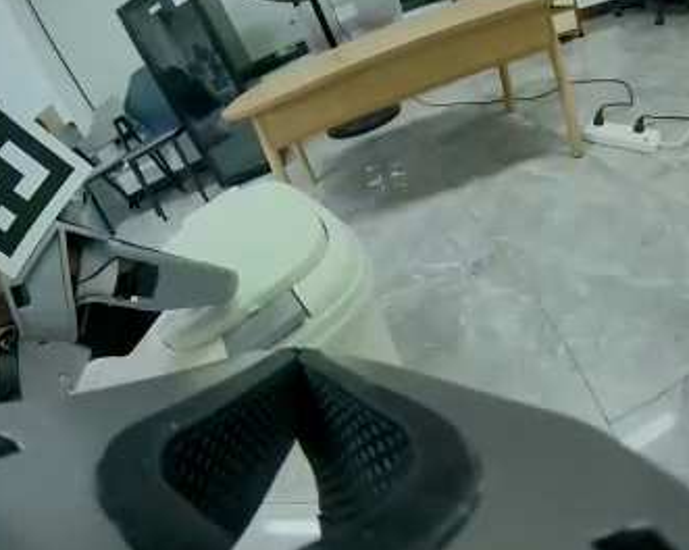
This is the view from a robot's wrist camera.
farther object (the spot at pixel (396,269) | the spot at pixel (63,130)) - The spot at pixel (63,130)
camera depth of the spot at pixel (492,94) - 3.9 feet
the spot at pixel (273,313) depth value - 0.8 feet
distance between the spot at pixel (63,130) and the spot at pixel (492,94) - 8.5 feet
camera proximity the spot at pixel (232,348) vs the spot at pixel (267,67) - The spot at pixel (232,348)
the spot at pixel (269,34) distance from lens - 5.1 feet
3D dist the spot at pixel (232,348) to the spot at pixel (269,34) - 6.8 feet
